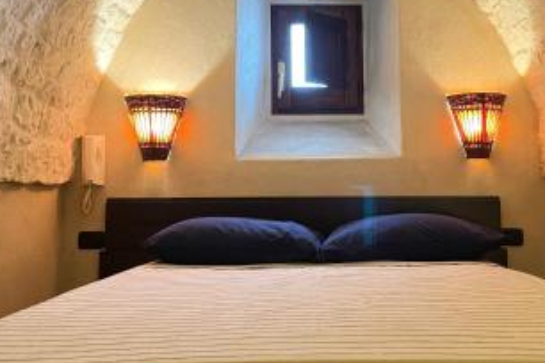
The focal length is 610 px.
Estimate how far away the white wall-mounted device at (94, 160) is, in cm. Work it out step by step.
Endpoints: (93, 134), (93, 185)
Physical size ≈ 23.6 cm
Apparent size = 185 - 134 = 51 px
Depth = focal length * physical size / apparent size = 610 * 23.6 / 51 = 282.3 cm
